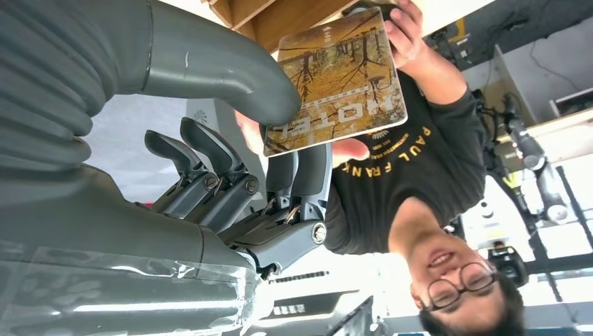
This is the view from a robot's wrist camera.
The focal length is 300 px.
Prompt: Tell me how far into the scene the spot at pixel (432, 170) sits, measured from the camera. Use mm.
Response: 659 mm

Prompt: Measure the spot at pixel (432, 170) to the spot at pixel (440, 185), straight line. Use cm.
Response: 3.7 cm

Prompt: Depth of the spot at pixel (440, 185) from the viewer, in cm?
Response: 65.9 cm

